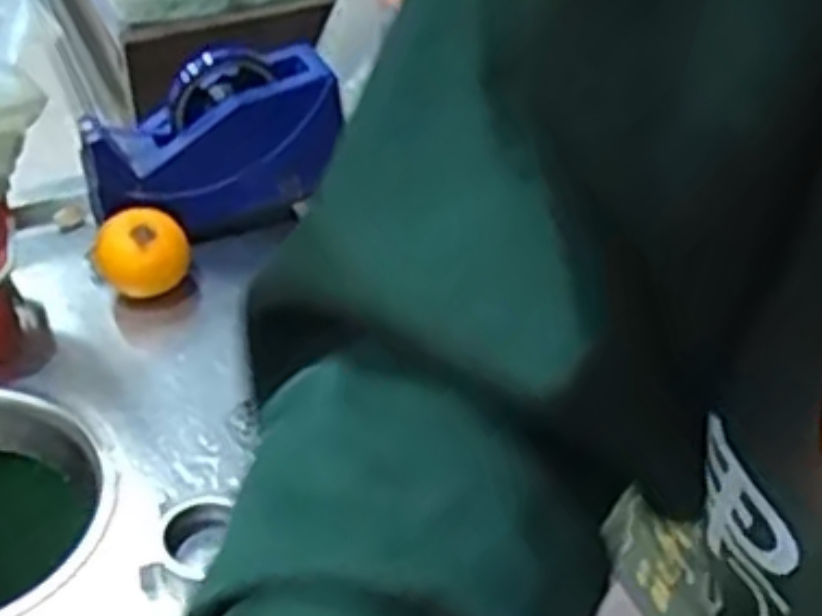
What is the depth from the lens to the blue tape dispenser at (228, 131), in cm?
92.8
